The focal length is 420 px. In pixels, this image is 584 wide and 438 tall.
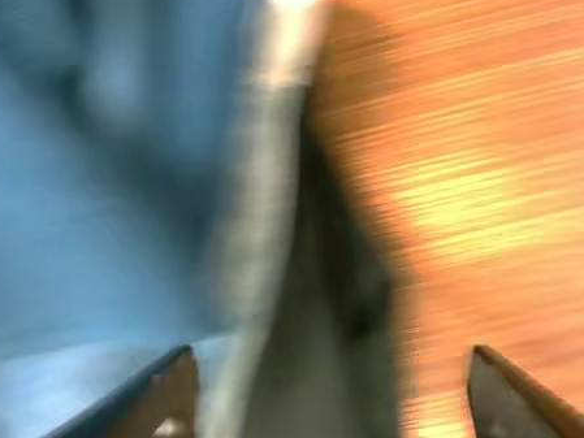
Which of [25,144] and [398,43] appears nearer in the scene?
[25,144]

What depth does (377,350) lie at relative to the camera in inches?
7.48

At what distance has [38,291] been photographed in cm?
16.7

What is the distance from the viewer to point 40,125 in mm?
170

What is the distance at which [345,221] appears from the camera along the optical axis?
0.198 meters

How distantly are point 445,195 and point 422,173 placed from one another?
0.015 m

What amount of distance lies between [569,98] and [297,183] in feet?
0.430

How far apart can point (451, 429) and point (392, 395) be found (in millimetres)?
30

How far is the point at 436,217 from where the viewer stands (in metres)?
0.189

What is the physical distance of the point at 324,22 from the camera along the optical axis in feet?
0.678

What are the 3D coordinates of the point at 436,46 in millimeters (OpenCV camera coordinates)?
(69, -82, 194)

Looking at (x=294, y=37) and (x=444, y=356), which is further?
(x=294, y=37)

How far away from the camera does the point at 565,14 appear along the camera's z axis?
0.181m

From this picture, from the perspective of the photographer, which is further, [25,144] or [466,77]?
[466,77]

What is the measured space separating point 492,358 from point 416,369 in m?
0.115

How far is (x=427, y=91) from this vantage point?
19.4 cm

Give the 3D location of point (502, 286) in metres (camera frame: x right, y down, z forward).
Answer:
(0.095, 0.031, 0.181)

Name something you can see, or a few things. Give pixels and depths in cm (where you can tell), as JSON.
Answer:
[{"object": "pale strip", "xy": [260, 204]}, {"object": "blue shirt", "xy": [61, 177], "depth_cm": 16.6}]
